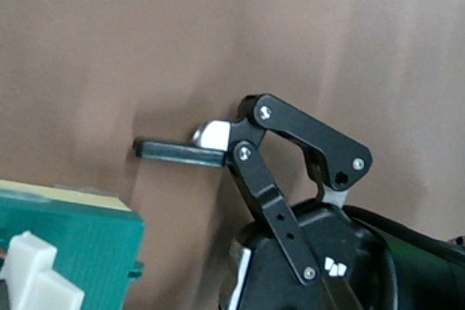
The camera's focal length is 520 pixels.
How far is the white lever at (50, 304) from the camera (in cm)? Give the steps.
True size ~ 2.0 cm
Opposite edges: (9, 304), (81, 305)
Size in the image = sqrt((81 - 9)**2 + (305 - 304)**2) = 72 px
Distance = focal length * true size / size in the image = 520 * 2.0 / 72 = 14.4 cm
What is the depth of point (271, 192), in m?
0.22
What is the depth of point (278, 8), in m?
0.26
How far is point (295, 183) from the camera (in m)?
0.29
